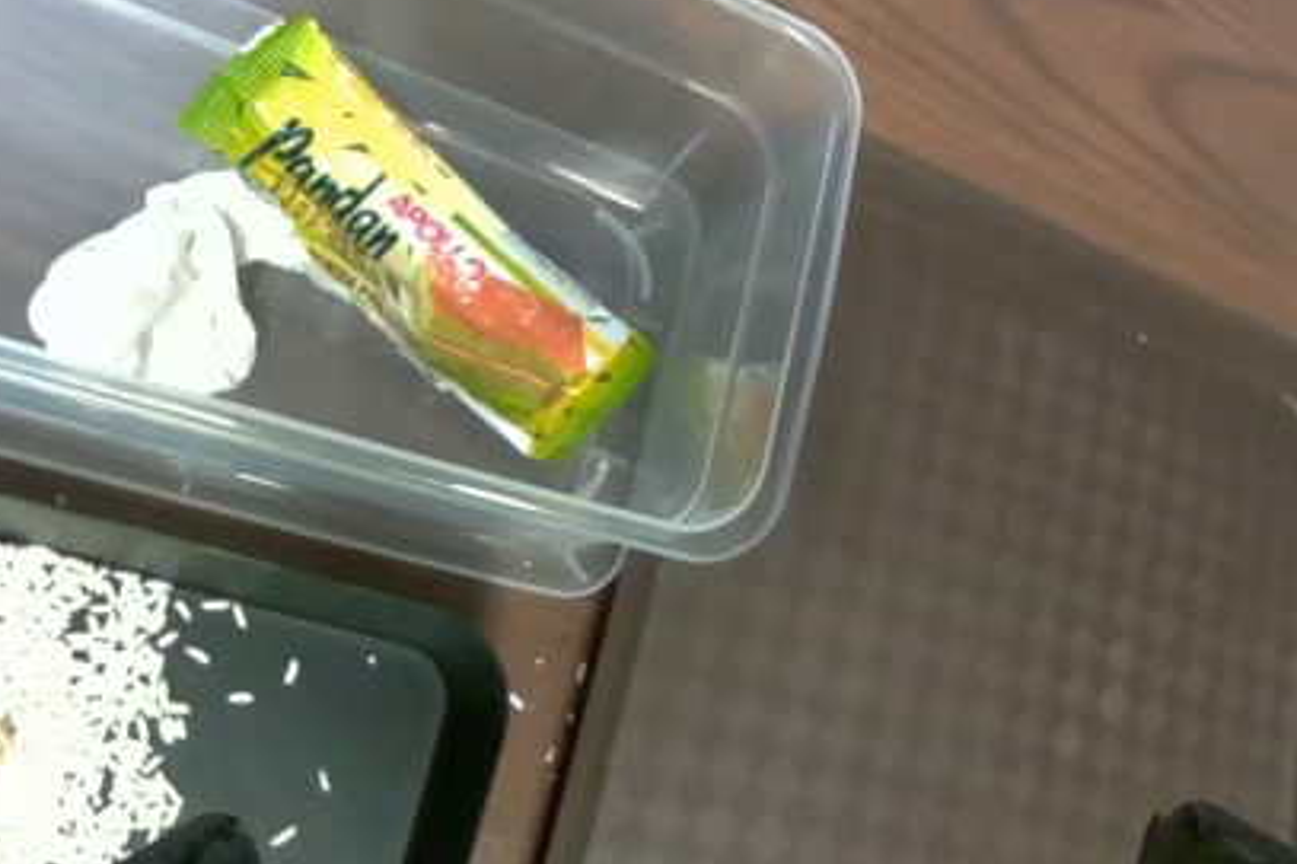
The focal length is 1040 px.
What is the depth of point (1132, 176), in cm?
42.2
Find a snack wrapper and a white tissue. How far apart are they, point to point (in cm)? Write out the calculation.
Snack wrapper: pixel (485, 317), depth ≈ 29.6 cm
White tissue: pixel (138, 317), depth ≈ 24.7 cm
Difference across the image ≈ 7.4 cm
Depth difference = 29.6 - 24.7 = 4.9 cm
Total distance = √(difference across the image² + depth difference²) = √(7.4² + 4.9²) = 8.9 cm
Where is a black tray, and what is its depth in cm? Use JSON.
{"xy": [393, 718], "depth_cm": 28.8}
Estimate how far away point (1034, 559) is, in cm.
37.4
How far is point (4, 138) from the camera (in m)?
0.28
